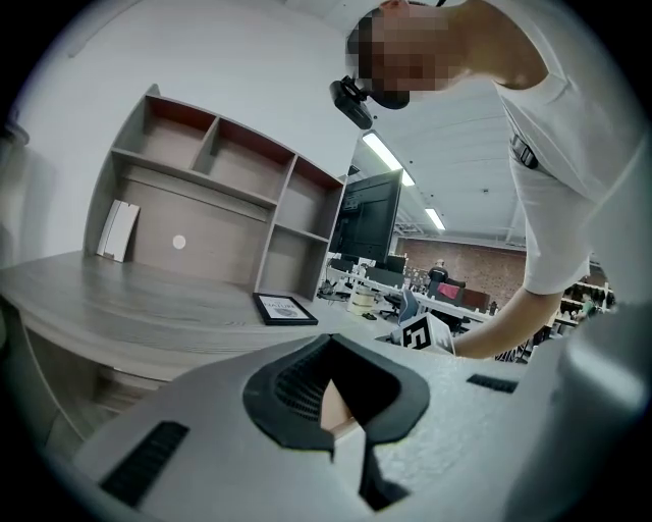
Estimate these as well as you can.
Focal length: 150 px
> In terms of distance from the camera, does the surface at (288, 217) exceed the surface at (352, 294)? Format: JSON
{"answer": false}
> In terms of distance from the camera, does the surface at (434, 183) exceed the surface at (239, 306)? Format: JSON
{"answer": true}
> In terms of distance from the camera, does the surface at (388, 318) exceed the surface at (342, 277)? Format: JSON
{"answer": false}
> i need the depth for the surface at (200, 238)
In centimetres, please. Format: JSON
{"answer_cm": 48}
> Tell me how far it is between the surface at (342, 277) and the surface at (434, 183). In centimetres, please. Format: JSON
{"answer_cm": 330}
